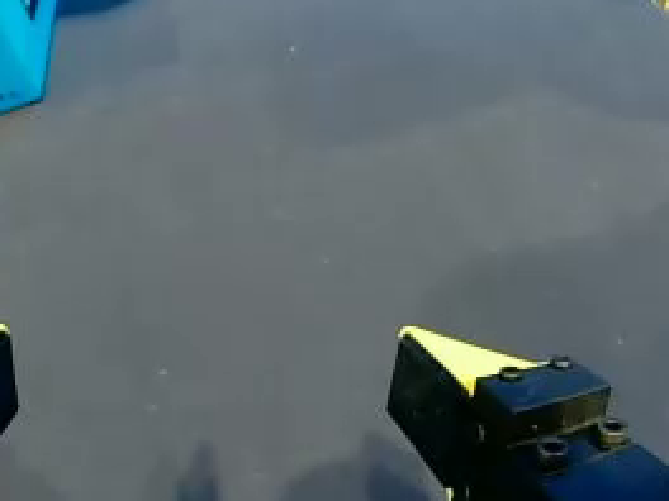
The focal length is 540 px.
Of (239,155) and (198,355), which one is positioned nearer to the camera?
(198,355)

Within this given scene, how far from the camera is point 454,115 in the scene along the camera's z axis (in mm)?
399

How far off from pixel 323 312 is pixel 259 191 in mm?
104

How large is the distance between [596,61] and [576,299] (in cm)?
23.3

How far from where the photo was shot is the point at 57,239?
0.356 metres

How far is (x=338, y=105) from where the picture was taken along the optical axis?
0.412 m

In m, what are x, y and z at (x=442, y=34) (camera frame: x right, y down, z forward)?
(0.104, -0.187, 0.450)

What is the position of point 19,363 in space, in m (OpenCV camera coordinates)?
(-0.198, 0.084, 0.303)

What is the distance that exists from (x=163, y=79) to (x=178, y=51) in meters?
0.040

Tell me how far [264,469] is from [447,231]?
182 mm

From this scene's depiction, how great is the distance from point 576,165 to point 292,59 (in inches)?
10.04

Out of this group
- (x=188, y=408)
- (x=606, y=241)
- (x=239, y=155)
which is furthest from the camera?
(x=239, y=155)

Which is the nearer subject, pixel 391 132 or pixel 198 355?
pixel 198 355

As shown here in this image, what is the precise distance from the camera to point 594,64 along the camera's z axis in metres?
0.420

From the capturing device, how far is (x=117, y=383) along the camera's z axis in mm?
299

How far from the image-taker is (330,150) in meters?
0.387

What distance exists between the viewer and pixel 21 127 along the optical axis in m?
0.421

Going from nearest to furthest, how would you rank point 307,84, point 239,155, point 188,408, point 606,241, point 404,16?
point 188,408 → point 606,241 → point 239,155 → point 307,84 → point 404,16

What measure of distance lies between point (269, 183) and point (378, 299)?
117 millimetres

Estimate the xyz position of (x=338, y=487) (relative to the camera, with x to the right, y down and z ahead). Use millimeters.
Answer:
(8, 127, 268)

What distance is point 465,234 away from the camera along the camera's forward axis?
13.54 inches

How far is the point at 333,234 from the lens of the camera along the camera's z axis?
0.350 meters

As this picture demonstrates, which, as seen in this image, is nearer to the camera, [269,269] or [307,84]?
[269,269]
